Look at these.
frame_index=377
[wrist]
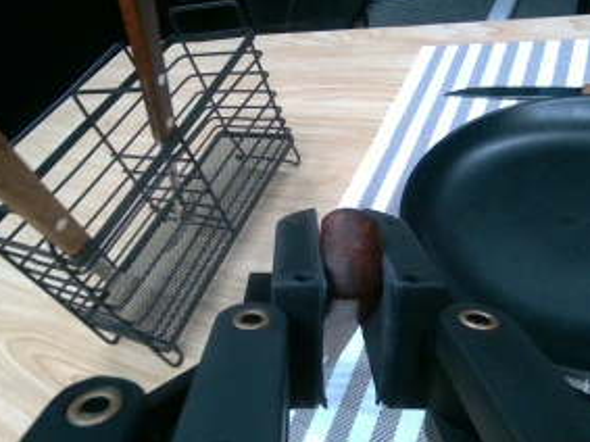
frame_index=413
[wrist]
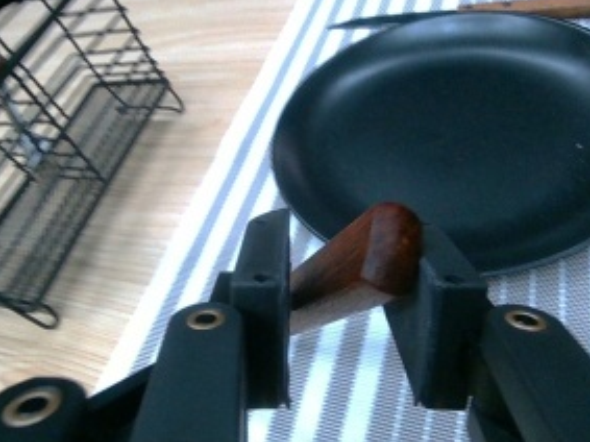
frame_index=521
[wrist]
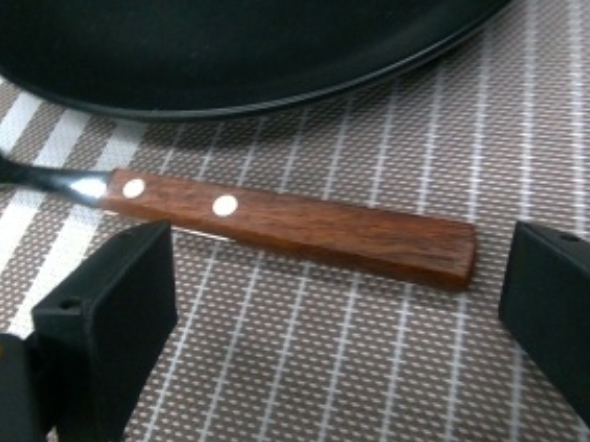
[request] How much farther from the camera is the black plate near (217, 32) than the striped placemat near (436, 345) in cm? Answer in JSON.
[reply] {"result_cm": 5.0}
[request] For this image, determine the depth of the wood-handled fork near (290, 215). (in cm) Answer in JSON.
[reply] {"result_cm": 11.1}
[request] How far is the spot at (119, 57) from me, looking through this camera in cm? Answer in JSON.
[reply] {"result_cm": 14.9}
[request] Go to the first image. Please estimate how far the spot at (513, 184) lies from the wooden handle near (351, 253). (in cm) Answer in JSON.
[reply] {"result_cm": 26.6}
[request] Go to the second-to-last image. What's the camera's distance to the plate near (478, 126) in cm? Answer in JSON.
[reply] {"result_cm": 27.8}
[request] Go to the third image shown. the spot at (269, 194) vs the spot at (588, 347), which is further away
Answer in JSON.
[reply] {"result": "spot at (269, 194)"}
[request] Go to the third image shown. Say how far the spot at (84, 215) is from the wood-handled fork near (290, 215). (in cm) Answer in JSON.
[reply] {"result_cm": 6.5}
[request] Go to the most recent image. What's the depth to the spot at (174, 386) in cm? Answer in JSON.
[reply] {"result_cm": 10.6}
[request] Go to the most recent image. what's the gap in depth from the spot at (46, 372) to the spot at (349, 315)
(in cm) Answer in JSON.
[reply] {"result_cm": 4.5}
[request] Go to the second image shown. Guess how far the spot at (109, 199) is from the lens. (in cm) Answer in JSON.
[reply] {"result_cm": 34.6}
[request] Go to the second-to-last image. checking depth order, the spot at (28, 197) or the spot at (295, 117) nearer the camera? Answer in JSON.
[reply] {"result": "spot at (295, 117)"}
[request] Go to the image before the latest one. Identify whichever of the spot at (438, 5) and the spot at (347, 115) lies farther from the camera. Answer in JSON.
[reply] {"result": "spot at (438, 5)"}
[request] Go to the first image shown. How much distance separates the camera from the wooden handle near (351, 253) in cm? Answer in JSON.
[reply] {"result_cm": 8.7}
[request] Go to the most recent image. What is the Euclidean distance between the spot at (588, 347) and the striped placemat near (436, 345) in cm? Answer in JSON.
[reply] {"result_cm": 3.7}
